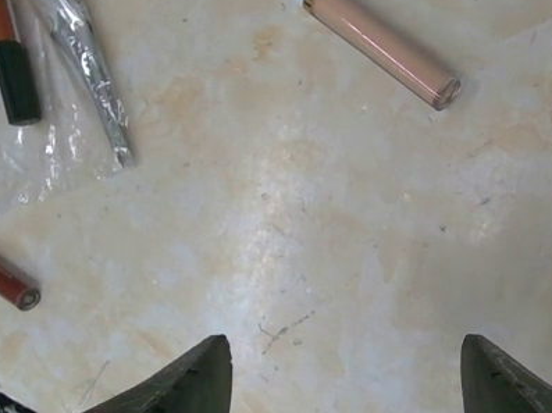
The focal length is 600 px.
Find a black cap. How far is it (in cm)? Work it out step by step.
Pixel: (11, 61)
Endpoints: (6, 41), (27, 124)
Size in pixels = sqrt((27 - 6)**2 + (124 - 41)**2) = 86 px
Real size ~ 4.1 cm
Depth = focal length * real size / size in pixels = 600 * 4.1 / 86 = 28.6 cm
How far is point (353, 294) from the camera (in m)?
0.240
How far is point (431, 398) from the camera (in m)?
0.232
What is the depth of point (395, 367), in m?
0.237
